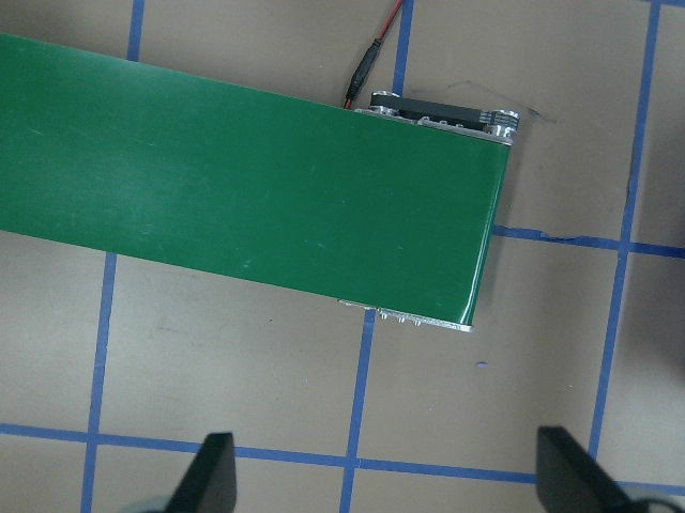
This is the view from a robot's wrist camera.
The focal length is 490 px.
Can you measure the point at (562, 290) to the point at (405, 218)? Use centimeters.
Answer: 19.3
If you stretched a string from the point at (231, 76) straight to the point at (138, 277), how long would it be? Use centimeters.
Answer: 20.4
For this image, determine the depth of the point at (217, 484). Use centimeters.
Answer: 12.7
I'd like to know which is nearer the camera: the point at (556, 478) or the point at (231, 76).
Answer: point at (556, 478)
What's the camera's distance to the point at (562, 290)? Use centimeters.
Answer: 48.1
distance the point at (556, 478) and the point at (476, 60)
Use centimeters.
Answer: 41.5
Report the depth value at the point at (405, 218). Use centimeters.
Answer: 39.8
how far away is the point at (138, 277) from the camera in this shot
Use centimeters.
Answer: 45.7
